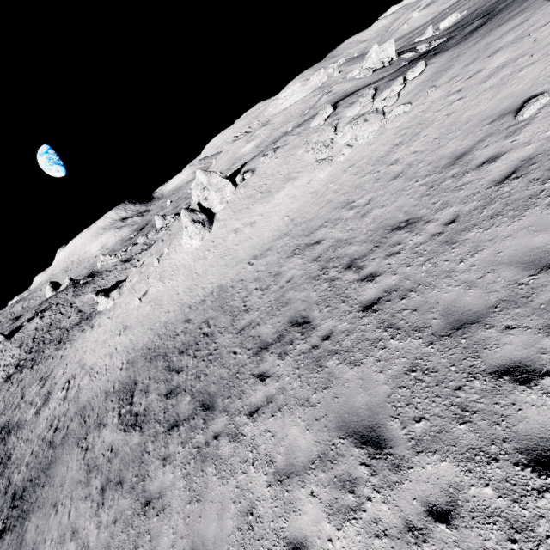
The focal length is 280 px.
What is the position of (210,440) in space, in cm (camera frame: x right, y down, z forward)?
(-181, 468, 777)

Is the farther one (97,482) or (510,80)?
(97,482)

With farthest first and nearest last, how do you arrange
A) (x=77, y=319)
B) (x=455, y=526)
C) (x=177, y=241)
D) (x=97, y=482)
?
(x=77, y=319) → (x=177, y=241) → (x=97, y=482) → (x=455, y=526)

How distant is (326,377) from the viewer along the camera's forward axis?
6.28 m

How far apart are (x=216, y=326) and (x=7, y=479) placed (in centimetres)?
1554

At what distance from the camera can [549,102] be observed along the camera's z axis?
671 centimetres

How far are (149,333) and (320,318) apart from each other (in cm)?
1393

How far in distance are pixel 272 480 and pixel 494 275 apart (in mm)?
5757

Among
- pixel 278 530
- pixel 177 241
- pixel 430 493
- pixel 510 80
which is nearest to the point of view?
pixel 430 493

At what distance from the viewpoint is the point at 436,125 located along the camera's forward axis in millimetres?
10102

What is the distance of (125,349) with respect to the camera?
18.3 m

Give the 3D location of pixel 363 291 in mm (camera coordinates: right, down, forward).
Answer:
(2371, 451, 7402)

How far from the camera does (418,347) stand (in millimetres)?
5078

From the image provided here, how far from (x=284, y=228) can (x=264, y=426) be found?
10.6 m

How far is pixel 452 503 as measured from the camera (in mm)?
3336

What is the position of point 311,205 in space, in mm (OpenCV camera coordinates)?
(1912, -3622, 14398)

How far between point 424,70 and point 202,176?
1643 cm

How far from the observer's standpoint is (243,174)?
2262cm

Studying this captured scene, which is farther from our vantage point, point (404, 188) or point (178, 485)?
point (404, 188)

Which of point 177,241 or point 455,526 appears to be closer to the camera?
point 455,526

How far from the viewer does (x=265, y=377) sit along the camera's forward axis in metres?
8.00

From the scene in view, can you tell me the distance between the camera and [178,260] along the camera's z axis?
22188 mm

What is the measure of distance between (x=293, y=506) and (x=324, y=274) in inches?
249
